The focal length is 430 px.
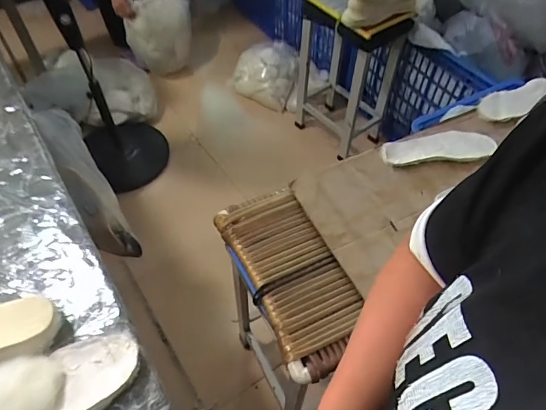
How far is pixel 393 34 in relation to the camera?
1.350 meters

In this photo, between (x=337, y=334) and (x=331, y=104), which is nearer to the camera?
(x=337, y=334)

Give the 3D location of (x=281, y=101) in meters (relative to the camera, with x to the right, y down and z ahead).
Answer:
(0.038, -0.454, 1.862)

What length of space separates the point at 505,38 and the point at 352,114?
53.0 cm

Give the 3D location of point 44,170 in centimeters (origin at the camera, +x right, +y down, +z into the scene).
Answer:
(-38.3, -5.7, 71.2)

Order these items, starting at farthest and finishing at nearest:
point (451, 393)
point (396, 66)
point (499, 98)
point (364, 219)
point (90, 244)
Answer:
1. point (396, 66)
2. point (499, 98)
3. point (364, 219)
4. point (90, 244)
5. point (451, 393)

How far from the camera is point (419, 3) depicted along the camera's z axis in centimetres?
138.9

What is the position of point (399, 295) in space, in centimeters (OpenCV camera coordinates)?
(12.2, 8.7, 41.0)

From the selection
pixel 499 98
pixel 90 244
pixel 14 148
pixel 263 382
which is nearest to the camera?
pixel 90 244

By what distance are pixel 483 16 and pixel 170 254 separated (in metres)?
1.479

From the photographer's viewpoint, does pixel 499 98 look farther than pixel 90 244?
Yes

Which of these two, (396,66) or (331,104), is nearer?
(396,66)

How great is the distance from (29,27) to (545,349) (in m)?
1.693

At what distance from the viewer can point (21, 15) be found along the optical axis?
1358 mm

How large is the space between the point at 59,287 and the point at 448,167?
81.0 centimetres

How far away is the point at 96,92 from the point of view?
144.9 centimetres

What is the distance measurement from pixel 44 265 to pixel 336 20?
1133 millimetres

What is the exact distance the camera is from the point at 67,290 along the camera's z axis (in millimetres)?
580

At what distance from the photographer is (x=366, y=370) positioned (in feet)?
1.213

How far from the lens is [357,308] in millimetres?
774

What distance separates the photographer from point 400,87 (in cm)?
163.8

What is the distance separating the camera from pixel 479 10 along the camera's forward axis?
1341mm

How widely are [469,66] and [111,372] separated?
1.301m
